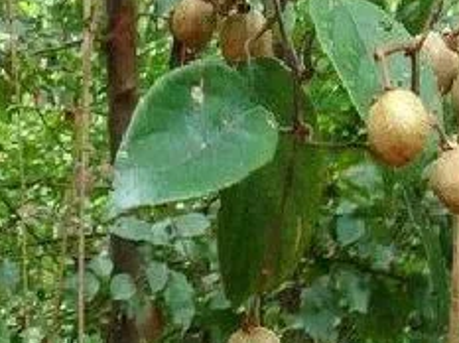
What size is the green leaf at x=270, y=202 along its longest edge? 13 cm.
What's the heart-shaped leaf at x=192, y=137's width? 8 cm.
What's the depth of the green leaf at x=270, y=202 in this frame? 130 cm.
